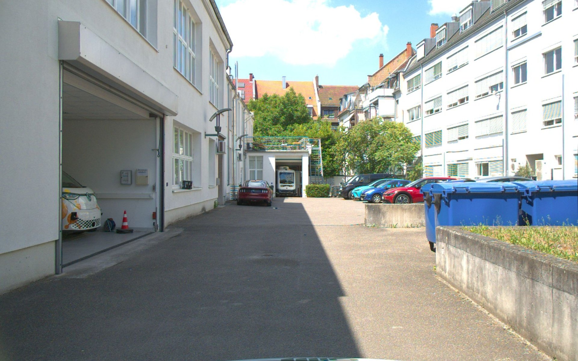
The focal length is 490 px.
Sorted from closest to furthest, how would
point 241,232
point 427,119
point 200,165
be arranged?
1. point 241,232
2. point 200,165
3. point 427,119

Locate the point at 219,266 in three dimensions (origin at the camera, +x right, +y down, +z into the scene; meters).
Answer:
(-1.28, 1.46, 8.37)

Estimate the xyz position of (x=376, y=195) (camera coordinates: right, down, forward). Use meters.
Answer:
(5.29, 1.08, 31.20)

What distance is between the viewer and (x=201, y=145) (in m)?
19.7

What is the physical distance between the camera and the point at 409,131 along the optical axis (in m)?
49.2

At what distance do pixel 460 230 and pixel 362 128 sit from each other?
44002 millimetres

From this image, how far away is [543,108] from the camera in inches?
1193

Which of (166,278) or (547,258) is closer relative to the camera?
(547,258)

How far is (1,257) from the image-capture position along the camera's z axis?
6.10 meters

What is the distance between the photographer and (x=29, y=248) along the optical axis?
6794 millimetres

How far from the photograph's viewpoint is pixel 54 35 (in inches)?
288

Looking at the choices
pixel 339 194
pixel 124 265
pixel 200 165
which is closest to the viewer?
pixel 124 265

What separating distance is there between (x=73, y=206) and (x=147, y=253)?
110 inches

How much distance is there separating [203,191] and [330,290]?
47.5ft

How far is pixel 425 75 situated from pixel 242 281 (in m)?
46.0

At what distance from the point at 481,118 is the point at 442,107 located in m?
7.52

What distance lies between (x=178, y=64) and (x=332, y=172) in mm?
38836

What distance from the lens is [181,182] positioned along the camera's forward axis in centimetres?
1733

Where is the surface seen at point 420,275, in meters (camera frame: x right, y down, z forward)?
(1.87, 1.37, 7.17)

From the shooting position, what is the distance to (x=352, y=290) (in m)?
6.37

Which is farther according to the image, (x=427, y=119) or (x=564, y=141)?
(x=427, y=119)

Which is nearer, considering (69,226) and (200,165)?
(69,226)

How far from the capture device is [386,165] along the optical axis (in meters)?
50.8
